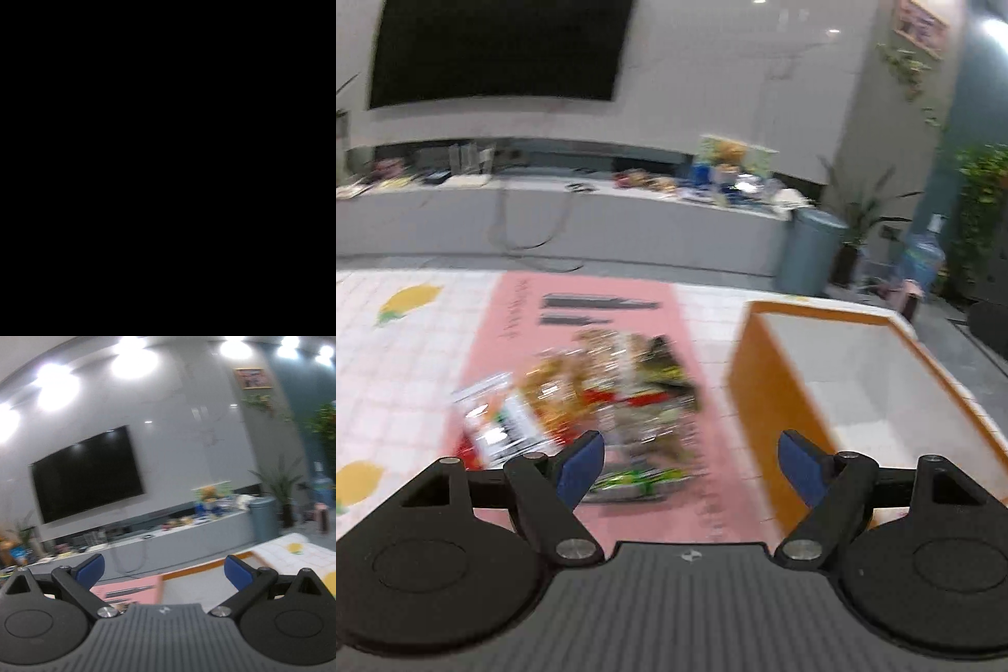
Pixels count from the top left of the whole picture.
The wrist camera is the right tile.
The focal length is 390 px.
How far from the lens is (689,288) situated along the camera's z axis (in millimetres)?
642

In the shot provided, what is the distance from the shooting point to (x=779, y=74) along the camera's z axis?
1458 mm

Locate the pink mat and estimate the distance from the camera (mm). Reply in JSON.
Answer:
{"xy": [524, 310], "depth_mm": 504}

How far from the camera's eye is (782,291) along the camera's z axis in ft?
5.632

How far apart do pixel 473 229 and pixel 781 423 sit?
1.502 m

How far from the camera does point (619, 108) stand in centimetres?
146.4

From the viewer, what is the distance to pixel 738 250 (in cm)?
168.5

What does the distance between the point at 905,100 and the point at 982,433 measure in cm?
214.9

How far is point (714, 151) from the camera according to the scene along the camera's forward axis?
1.631m

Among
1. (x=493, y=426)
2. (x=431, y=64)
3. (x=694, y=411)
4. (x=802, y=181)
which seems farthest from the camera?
(x=802, y=181)

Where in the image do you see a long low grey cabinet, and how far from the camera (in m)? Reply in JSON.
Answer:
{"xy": [534, 228], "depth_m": 1.459}

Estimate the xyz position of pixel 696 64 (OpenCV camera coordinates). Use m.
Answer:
(0.089, -1.193, 1.387)

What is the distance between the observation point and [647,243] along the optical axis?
1598mm

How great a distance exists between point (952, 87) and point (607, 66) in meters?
2.001

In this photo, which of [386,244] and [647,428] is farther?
[386,244]

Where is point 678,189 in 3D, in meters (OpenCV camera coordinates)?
(0.025, -0.669, 1.678)

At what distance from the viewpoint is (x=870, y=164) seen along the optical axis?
1774 millimetres

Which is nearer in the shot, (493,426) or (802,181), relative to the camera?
(493,426)

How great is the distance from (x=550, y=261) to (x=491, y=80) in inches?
33.24
